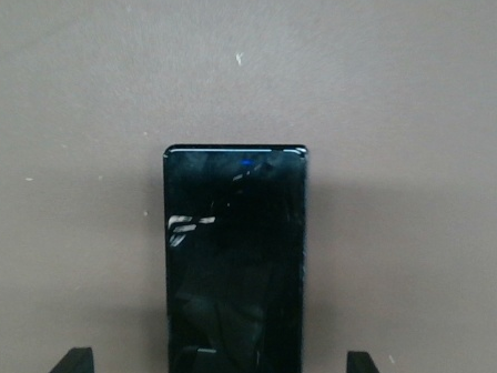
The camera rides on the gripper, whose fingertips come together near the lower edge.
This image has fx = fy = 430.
range to the phone seen at [235, 198] from gripper tips (centimeters): 7.5
